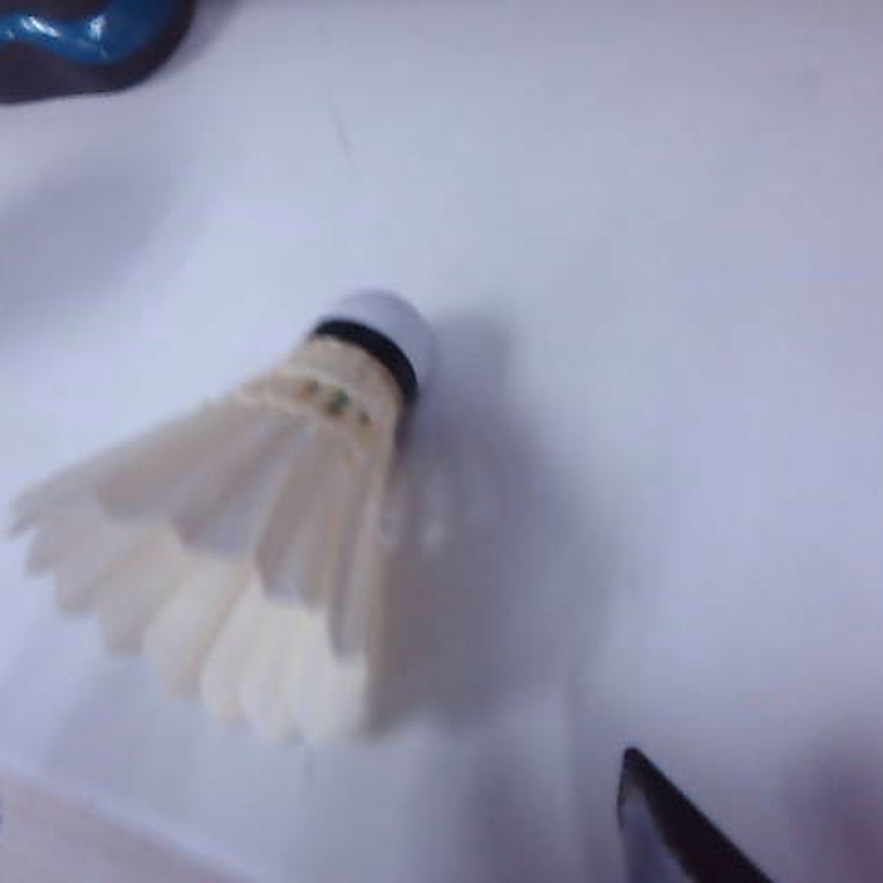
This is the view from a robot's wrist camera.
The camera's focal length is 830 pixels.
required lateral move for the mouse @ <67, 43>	Left.
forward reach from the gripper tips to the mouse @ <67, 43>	245 millimeters.
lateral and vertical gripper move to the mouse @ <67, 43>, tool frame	Left 104 millimeters, up 48 millimeters.
